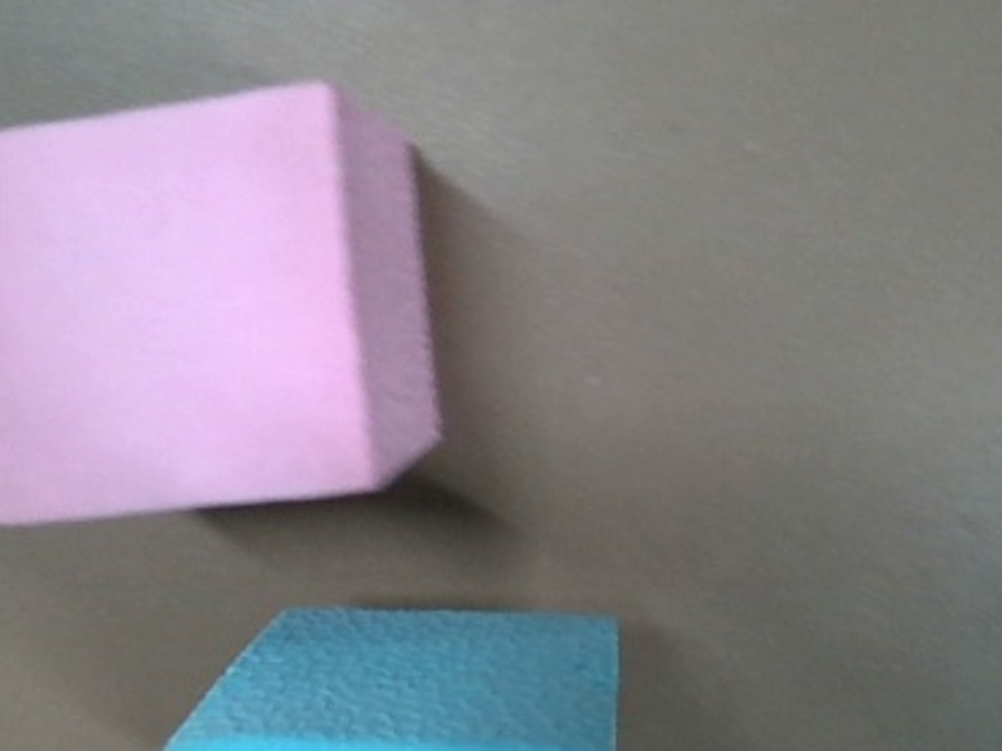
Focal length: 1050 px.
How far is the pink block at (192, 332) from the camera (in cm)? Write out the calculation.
Actual size ≈ 6.0 cm
Edges: (160, 105), (218, 507)
Apparent size = sqrt((218 - 160)^2 + (507 - 105)^2) = 406 px
Depth = focal length * actual size / apparent size = 1050 * 6.0 / 406 = 15.5 cm
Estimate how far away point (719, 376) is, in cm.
20.5
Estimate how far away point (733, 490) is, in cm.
20.9
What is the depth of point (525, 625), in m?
0.179
